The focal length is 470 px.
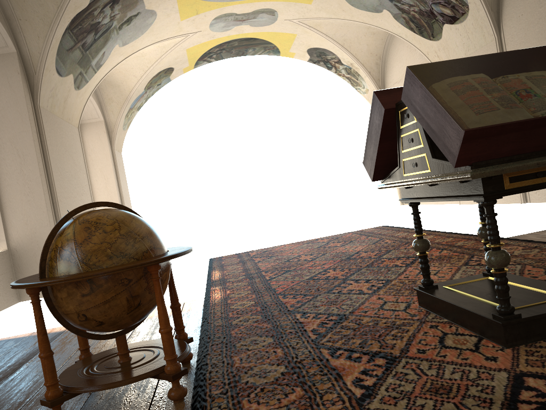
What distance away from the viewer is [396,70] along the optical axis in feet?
59.3

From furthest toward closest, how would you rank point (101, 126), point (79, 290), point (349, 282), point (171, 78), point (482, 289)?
point (171, 78)
point (101, 126)
point (349, 282)
point (482, 289)
point (79, 290)

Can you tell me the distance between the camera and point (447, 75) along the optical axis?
10.3ft

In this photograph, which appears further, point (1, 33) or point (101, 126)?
point (101, 126)

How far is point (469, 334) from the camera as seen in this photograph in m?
3.40

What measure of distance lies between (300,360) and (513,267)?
302 cm

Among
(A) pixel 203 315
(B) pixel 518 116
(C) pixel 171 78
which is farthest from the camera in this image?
(C) pixel 171 78

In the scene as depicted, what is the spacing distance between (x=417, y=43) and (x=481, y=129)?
13527mm

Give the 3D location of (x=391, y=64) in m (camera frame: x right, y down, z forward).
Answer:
(4.62, -5.84, 18.41)

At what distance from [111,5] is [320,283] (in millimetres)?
9073

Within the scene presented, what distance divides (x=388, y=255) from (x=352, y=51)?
42.7 ft

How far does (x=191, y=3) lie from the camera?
45.7ft

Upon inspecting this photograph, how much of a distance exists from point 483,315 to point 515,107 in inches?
54.6

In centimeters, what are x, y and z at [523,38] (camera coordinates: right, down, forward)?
(582, -408, 1098)

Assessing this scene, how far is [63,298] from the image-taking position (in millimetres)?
3121

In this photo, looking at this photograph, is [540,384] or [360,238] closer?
[540,384]

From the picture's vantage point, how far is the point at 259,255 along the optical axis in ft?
34.5

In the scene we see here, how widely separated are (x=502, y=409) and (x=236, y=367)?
1900 millimetres

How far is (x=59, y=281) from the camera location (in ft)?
9.51

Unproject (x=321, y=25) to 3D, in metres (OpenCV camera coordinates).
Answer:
(1.76, -6.81, 17.09)

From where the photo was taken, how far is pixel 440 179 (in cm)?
319

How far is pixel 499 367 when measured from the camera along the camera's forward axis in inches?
110

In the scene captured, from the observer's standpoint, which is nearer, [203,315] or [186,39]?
[203,315]
